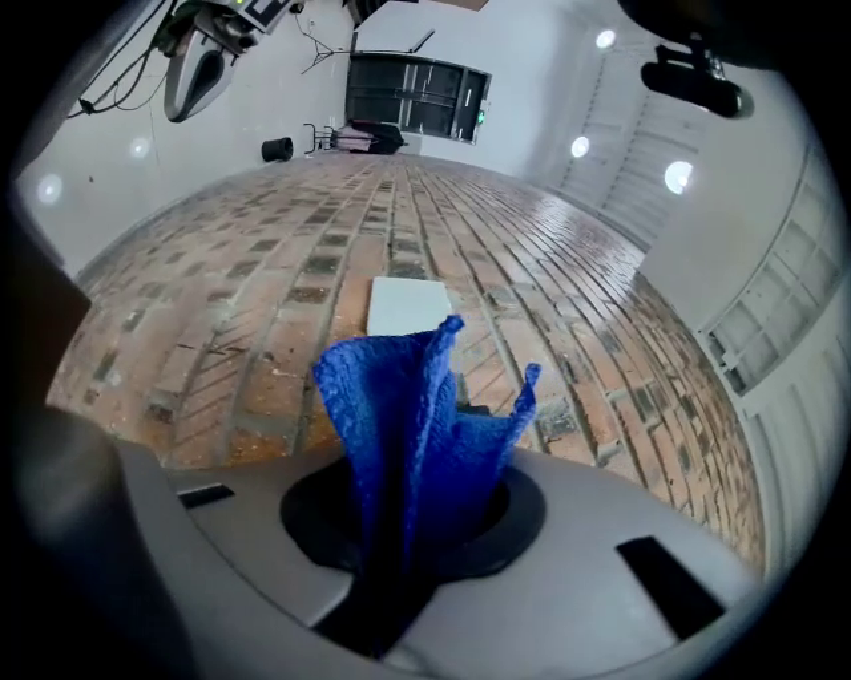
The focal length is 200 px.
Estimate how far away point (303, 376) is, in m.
0.15
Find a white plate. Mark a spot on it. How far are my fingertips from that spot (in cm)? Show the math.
Where the fingertips would meet: pixel (412, 430), depth: about 10.7 cm
White plate: pixel (407, 304), depth: about 21.1 cm
Ahead = object depth - fingertip depth = 21.1 - 10.7 = 10.4 cm
Right of the fingertips: about -1.2 cm
Down from the fingertips: about -8.7 cm
Distance = sqrt(ahead^2 + right^2 + down^2) = sqrt(10.4^2 + (-1.2)^2 + (-8.7)^2) = 13.6 cm
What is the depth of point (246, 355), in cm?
14.7
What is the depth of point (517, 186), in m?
1.65
